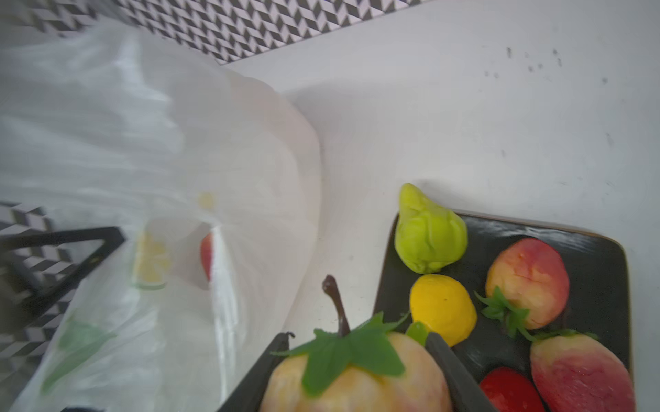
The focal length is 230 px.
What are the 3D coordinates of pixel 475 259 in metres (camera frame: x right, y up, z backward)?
(0.137, -0.046, -0.227)

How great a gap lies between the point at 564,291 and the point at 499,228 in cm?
7.0

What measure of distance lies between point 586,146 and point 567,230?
0.328 ft

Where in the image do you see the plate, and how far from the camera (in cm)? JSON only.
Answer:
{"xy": [597, 275], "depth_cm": 19.1}

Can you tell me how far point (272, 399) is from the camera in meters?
0.06

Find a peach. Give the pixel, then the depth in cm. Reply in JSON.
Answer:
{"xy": [358, 388], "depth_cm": 6.2}

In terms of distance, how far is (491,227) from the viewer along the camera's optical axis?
0.765 feet

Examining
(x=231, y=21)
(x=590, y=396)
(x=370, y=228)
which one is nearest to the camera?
(x=590, y=396)

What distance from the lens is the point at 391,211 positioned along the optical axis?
29.0 cm

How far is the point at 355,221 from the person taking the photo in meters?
0.30

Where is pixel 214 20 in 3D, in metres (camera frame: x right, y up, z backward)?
(-0.283, 0.411, -0.537)

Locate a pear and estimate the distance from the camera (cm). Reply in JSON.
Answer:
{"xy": [428, 242], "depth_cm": 19.5}

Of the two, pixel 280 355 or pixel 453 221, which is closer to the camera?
pixel 280 355

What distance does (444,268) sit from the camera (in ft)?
0.76

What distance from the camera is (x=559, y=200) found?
0.759ft

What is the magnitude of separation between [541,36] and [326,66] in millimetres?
324

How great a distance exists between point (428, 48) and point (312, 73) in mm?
209

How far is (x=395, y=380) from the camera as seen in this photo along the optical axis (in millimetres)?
64

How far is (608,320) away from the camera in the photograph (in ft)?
0.59

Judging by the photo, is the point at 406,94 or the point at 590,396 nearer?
the point at 590,396
